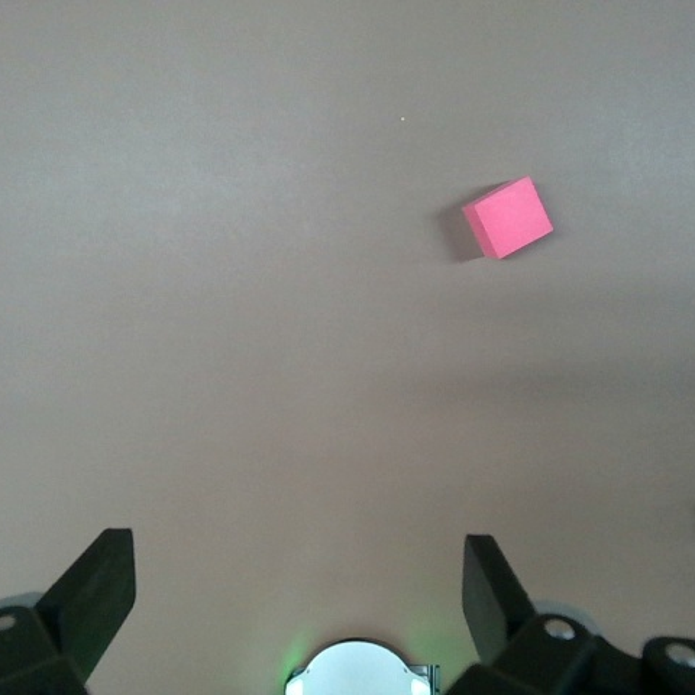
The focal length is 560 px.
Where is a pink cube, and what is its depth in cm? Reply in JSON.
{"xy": [508, 217], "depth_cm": 54.4}
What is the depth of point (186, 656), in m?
0.733
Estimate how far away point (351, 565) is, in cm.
69.7
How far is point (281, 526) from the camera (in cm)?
68.8
